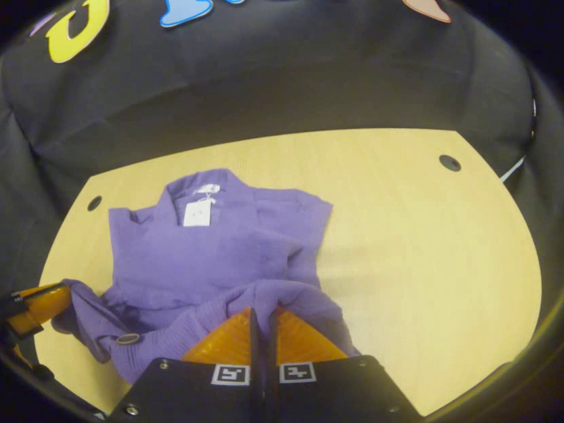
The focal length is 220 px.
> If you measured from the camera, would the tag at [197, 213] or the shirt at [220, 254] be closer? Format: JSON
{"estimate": "shirt"}
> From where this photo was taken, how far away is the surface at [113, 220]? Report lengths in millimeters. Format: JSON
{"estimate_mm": 290}
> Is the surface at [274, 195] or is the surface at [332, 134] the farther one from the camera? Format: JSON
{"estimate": "surface at [332, 134]"}
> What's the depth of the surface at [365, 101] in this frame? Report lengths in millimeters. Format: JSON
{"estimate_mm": 394}
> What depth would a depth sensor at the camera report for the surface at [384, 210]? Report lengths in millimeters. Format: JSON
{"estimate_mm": 312}
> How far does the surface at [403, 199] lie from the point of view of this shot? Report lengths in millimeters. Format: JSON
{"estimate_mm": 320}
